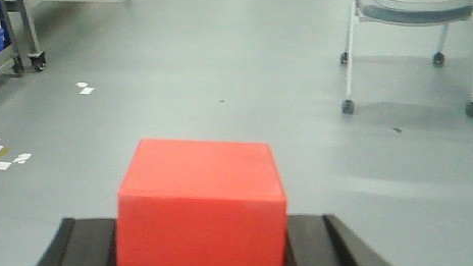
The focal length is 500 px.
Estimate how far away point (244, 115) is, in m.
2.099
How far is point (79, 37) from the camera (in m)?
3.069
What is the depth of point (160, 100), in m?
2.284
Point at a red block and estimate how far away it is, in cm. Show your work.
Pixel: (201, 223)
Opposite edges: (116, 236), (283, 243)
Size in the image = sqrt((283 - 116)**2 + (243 - 236)**2) = 167 px
Actual size ~ 3.3 cm
Depth = focal length * actual size / size in the image = 500 * 3.3 / 167 = 9.9 cm
